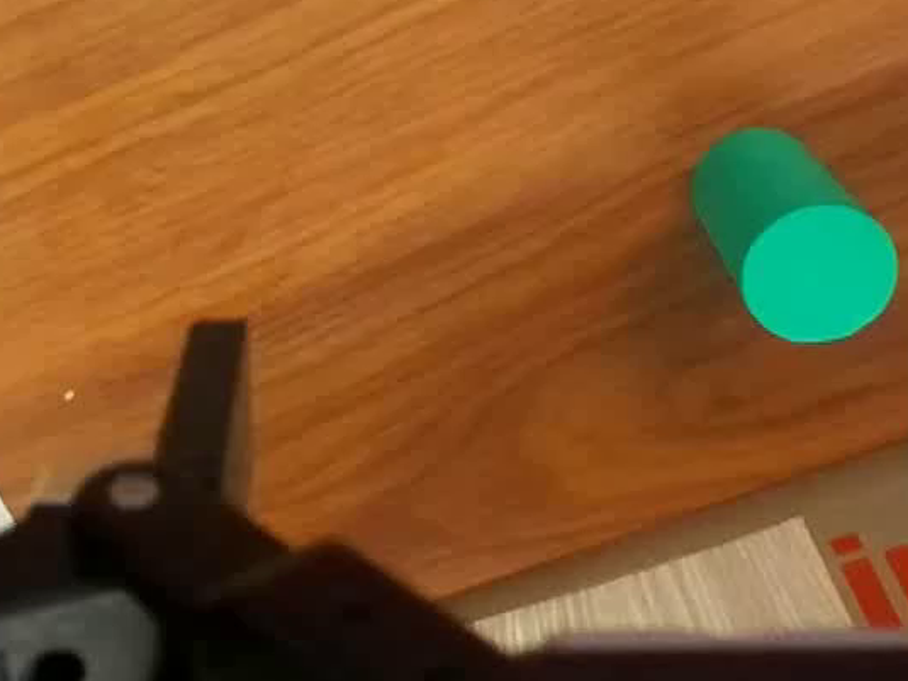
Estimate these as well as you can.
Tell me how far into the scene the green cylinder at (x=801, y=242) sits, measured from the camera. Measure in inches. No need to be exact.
10 in
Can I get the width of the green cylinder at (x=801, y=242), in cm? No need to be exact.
3 cm
